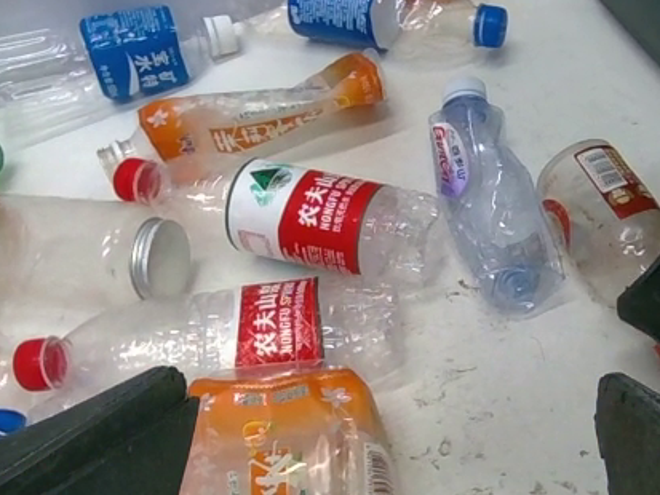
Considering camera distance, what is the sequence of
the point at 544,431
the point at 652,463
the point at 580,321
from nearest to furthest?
the point at 652,463 → the point at 544,431 → the point at 580,321

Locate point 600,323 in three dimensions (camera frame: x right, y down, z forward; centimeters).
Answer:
(16.4, 4.6, 40.1)

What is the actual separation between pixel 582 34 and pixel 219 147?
30.2cm

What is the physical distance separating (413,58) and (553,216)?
0.21 metres

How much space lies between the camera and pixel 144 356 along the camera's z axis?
40.6 cm

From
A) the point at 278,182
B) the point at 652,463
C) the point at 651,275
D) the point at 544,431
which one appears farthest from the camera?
the point at 278,182

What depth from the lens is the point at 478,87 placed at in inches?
19.06

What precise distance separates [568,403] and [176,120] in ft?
1.05

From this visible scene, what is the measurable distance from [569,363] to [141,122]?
330 mm

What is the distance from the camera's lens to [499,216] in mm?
425

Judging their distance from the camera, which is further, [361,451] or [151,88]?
[151,88]

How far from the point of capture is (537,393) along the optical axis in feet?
1.26

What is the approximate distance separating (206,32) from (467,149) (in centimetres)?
27.1

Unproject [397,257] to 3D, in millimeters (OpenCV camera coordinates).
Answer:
(41, 7, 410)

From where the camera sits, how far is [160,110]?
19.72 inches

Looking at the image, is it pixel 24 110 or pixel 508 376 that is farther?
pixel 24 110

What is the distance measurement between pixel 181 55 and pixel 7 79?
13.1 cm

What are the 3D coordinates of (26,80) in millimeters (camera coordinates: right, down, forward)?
(-232, -128, 578)

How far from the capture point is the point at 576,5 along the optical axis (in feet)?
1.88

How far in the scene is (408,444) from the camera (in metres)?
0.38

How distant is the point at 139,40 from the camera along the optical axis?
576mm

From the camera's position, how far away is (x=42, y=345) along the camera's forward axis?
0.42m

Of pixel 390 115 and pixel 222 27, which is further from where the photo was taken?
pixel 222 27
